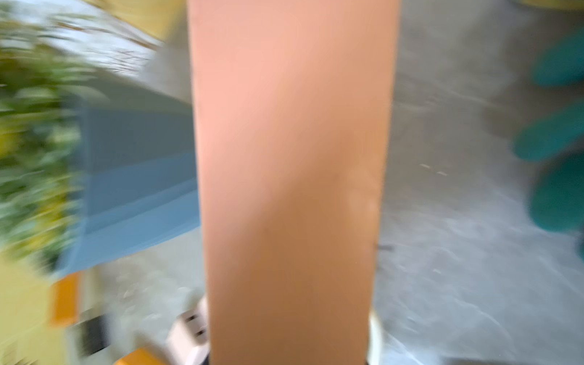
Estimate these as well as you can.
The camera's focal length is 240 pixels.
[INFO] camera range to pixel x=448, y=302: 0.145 metres
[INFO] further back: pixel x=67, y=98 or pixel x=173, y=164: Pixel x=173, y=164
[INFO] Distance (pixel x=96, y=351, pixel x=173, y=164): 0.437 metres
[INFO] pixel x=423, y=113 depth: 0.151 metres
